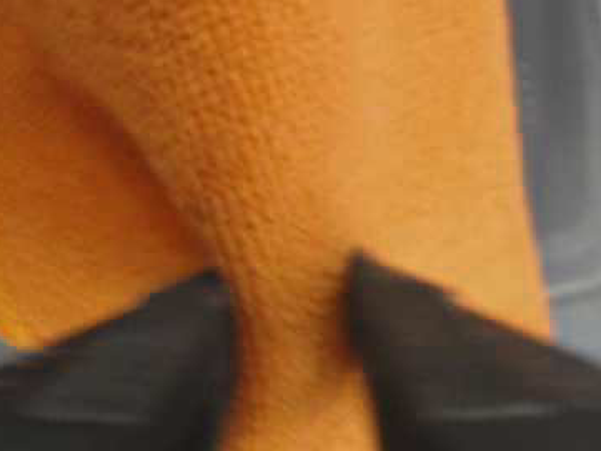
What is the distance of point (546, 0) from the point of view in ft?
0.920

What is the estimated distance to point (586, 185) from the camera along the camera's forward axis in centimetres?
29.1

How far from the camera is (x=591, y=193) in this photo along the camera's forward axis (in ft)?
0.956

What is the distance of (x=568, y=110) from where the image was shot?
28.7cm

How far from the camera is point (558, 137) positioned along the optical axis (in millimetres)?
289

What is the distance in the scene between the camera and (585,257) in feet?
0.973
